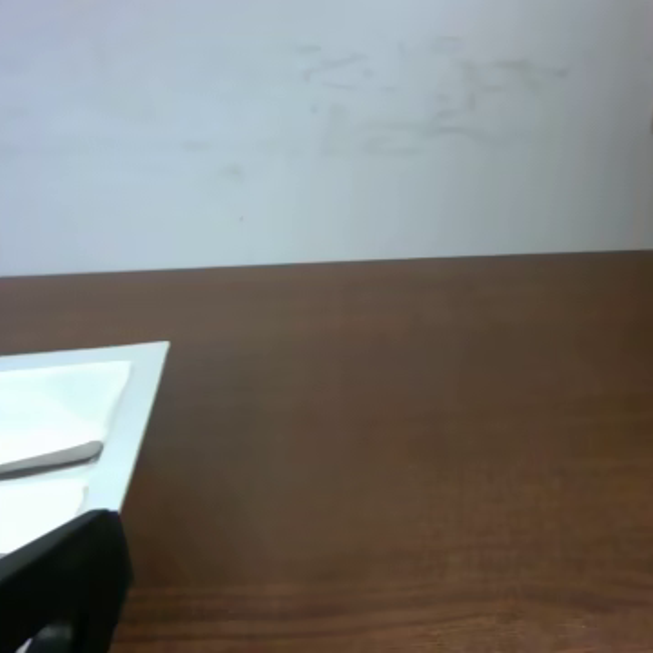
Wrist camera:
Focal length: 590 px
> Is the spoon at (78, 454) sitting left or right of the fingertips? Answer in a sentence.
To reach the spoon at (78, 454), the hand has to go left.
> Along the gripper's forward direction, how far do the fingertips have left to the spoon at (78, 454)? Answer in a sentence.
The spoon at (78, 454) lies ahead of the gripper tips, along the gripper axis, by 8.5 in.
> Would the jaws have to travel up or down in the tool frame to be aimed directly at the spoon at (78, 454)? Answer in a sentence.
For pointing at the spoon at (78, 454), the required vertical shift in the end effector's frame is down.
